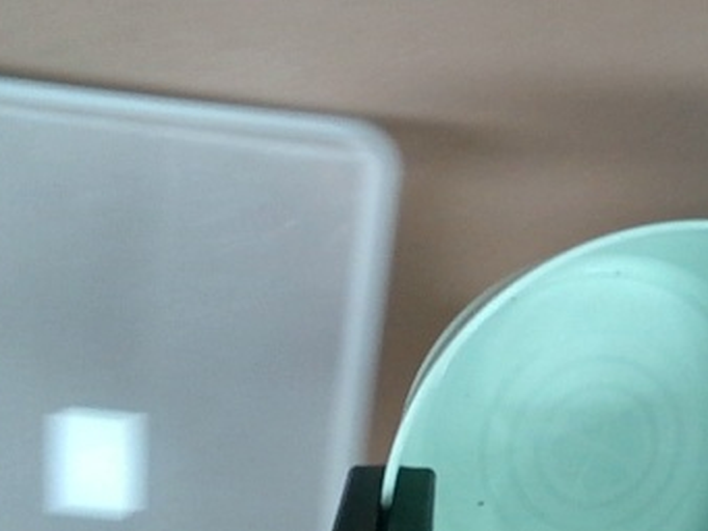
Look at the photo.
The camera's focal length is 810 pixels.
Query: Please give distance of point x=202, y=202 from the bowl @ x=684, y=459.
Result: 20.8 centimetres
Query: Let me know the depth of the bowl @ x=684, y=459.
Result: 21.0 centimetres
Query: I'd like to know the distance between the bin @ x=82, y=355 and point x=561, y=330.
Result: 22.1 centimetres
Query: How far is point x=370, y=258 from where the picture was taken?
Result: 32.6 centimetres
Query: Point x=615, y=488 is how far from point x=79, y=382?
Result: 23.1 centimetres
Query: Which is the closer of the two, point x=615, y=488 or point x=79, y=382?
Result: point x=615, y=488
Query: Seen from the camera, which is farther off, point x=561, y=330 or the bin @ x=82, y=355?
Result: the bin @ x=82, y=355
Query: distance camera point x=96, y=249
Result: 34.1 centimetres
